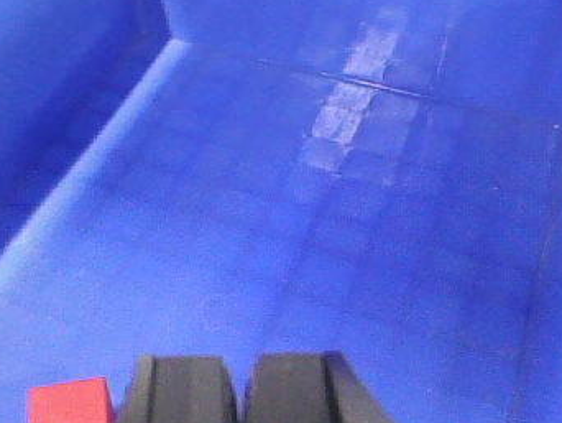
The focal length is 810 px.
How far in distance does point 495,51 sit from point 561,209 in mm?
117

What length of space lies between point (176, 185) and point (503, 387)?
8.68 inches

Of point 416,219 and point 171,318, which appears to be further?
point 416,219

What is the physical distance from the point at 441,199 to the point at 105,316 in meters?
0.209

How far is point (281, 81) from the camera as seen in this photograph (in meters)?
0.570

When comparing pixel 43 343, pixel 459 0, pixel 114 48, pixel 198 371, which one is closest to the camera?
pixel 198 371

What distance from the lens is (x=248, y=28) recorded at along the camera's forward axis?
572 millimetres

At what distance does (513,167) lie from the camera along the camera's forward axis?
1.686ft

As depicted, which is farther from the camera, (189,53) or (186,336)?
(189,53)

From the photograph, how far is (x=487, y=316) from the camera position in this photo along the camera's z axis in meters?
0.439

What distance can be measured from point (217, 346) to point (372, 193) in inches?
5.61

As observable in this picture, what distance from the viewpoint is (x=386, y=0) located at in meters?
0.519

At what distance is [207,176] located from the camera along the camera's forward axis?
1.661ft

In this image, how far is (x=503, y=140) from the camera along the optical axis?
1.738ft

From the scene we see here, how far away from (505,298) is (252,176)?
165 millimetres

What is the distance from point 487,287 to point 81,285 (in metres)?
0.222

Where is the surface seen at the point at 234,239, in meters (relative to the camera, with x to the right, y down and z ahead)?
(-0.027, 0.016, 0.471)

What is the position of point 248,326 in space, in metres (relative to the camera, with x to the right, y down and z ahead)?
(-0.017, 0.061, 0.430)

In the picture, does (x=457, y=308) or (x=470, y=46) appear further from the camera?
(x=470, y=46)

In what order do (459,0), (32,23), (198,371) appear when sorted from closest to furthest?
(198,371) → (32,23) → (459,0)

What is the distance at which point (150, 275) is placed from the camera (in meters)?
0.452

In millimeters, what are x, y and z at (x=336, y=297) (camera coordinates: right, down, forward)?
(30, 46, 445)

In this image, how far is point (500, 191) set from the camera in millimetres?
500
